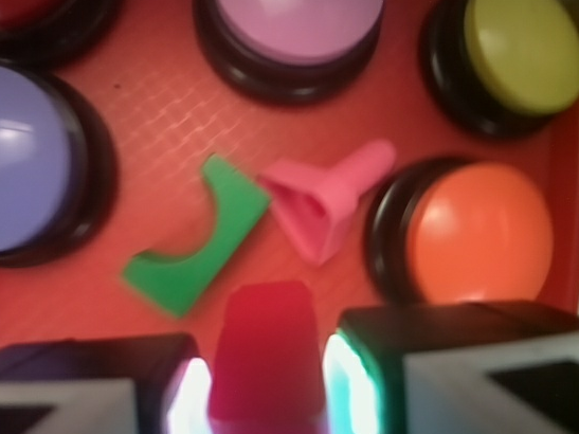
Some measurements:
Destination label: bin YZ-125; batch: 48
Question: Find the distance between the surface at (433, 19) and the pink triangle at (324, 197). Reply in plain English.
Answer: Measured point to point, the surface at (433, 19) and the pink triangle at (324, 197) are 11.8 cm apart.

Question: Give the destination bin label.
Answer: The destination bin label is YZ-125.

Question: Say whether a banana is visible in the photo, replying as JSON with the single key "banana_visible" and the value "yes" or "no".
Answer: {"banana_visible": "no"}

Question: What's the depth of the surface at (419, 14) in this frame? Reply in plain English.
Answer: The distance between the lens and the surface at (419, 14) is 18.1 cm.

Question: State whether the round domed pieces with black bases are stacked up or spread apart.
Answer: spread apart

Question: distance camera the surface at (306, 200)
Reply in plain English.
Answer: The surface at (306, 200) has a depth from the camera of 15.5 cm.

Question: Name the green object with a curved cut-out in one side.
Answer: arch-shaped toy block

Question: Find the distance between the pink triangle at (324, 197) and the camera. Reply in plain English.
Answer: The pink triangle at (324, 197) appears at a camera distance of 12.3 cm.

